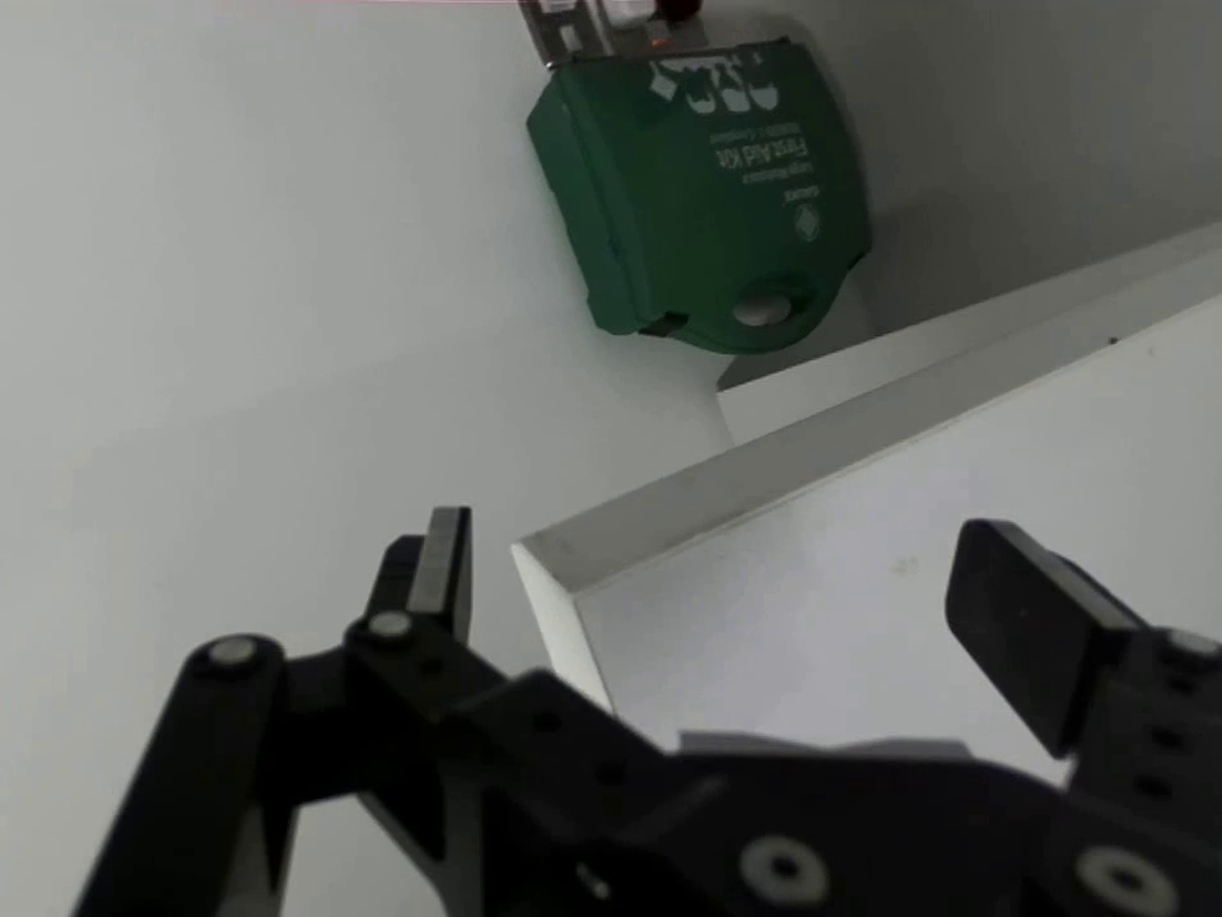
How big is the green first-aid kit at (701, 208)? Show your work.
Physical size ≈ 30.1 cm
Edges: (687, 53), (714, 349)
Apparent size = √((714 - 687)² + (349 - 53)²) = 297 px
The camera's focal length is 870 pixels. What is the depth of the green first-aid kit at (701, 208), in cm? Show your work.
Distance = focal length × physical size / apparent size = 870 × 30.1 / 297 = 88.2 cm
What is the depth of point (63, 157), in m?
0.698
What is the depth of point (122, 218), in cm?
71.0
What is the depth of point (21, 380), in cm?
66.3
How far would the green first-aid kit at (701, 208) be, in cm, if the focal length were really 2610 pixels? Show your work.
Distance = focal length × physical size / apparent size = 2610 × 30.1 / 297 = 264.5 cm
